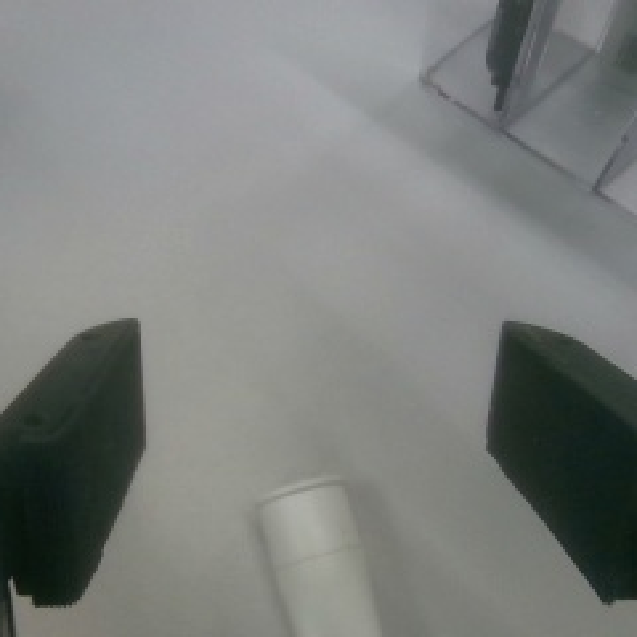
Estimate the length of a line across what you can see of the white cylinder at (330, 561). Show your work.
Real size ≈ 2.4 cm
Opposite edges: (274, 577), (361, 553)
Apparent size = √((361 - 274)² + (577 - 553)²) = 90 px
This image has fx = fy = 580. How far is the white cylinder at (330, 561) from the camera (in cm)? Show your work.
Distance from the camera = focal length × real size / apparent size = 580 × 2.4 / 90 = 15.5 cm
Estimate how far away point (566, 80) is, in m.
0.184
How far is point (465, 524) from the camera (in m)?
0.165
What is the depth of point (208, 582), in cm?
16.7
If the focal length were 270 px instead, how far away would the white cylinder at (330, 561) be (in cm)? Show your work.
Distance from the camera = focal length × real size / apparent size = 270 × 2.4 / 90 = 7.2 cm
